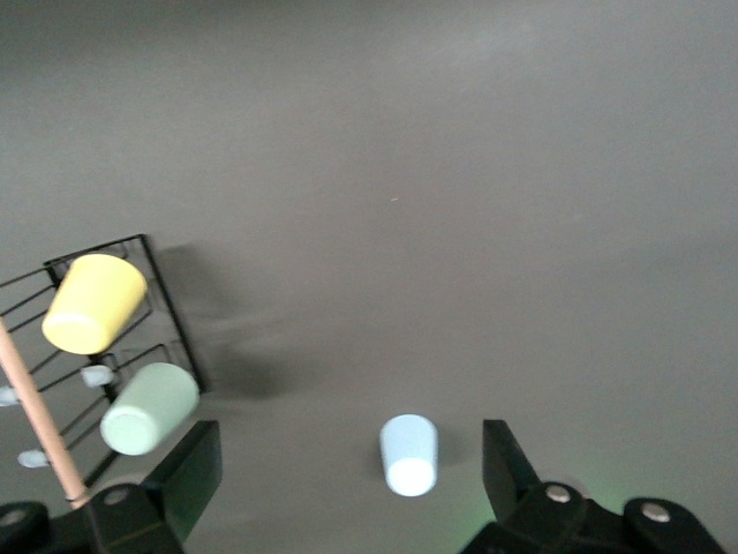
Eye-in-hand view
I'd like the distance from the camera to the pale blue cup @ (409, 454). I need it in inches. The camera is 21.4 in from the pale blue cup @ (409, 454).
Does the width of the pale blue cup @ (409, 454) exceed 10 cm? No.
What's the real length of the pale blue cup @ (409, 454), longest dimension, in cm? That's around 10.6 cm.
